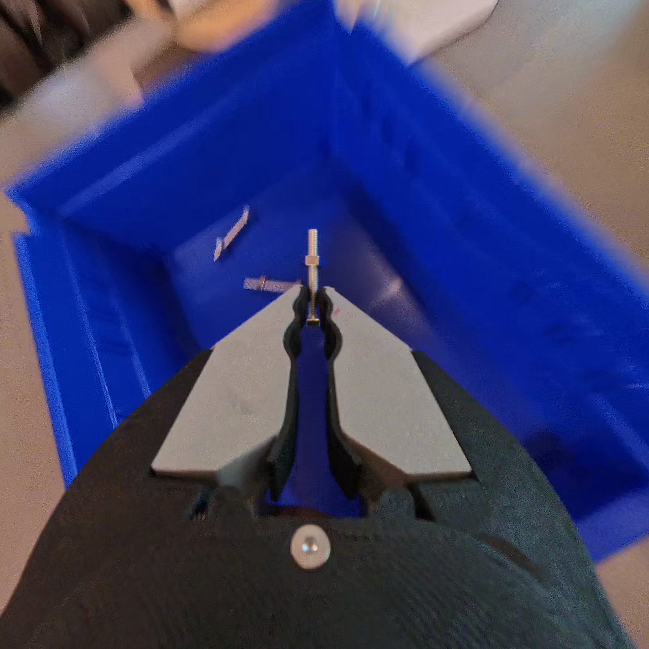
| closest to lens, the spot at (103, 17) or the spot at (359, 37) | the spot at (359, 37) |
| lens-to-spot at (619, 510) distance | 0.14 m |
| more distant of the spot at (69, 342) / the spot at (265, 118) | the spot at (265, 118) |
